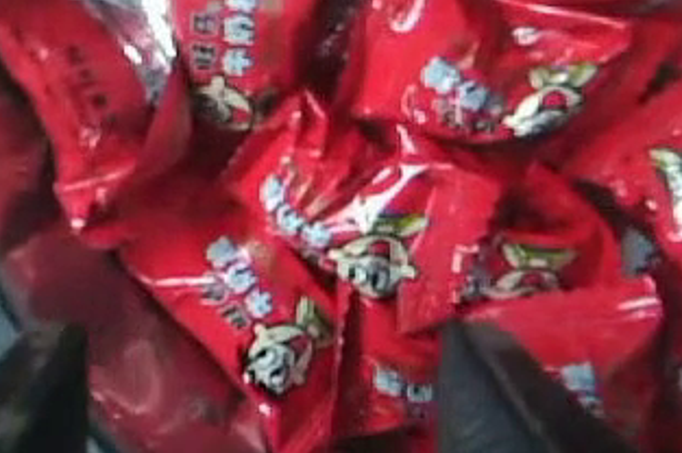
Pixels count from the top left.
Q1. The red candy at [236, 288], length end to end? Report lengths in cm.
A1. 4.3 cm

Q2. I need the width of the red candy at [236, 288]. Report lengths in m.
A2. 0.019 m

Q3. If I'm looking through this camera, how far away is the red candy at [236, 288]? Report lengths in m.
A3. 0.161 m

